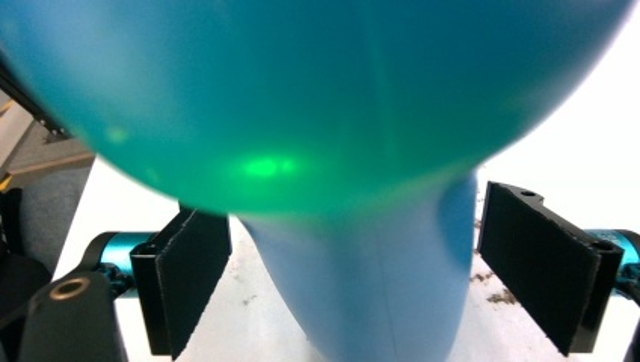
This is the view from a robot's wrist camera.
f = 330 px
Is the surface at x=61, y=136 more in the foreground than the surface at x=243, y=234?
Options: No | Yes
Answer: No
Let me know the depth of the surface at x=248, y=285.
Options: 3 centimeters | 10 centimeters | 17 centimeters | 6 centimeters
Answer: 17 centimeters
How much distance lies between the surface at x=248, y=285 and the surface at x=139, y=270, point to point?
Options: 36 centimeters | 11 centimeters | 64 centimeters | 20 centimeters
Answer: 11 centimeters
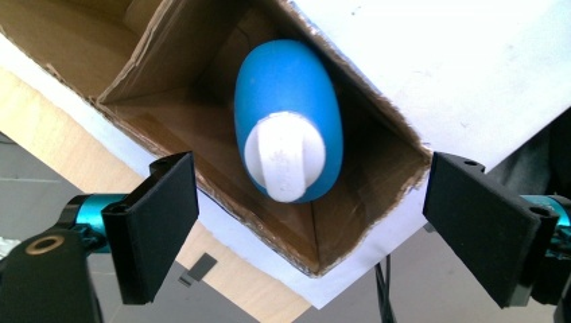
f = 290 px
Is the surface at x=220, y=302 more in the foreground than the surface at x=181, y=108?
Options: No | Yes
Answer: No
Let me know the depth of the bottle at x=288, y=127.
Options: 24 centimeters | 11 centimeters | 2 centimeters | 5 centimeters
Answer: 11 centimeters
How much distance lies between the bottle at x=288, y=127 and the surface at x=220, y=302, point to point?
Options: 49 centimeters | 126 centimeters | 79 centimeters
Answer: 126 centimeters
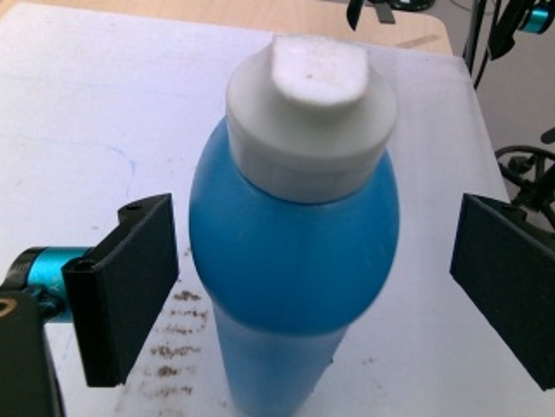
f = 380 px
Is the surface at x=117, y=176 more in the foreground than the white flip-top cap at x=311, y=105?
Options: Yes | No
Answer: No
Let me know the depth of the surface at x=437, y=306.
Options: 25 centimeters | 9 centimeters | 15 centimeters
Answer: 25 centimeters
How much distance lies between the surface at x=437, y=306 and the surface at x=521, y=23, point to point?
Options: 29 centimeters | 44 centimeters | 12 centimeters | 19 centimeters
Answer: 19 centimeters
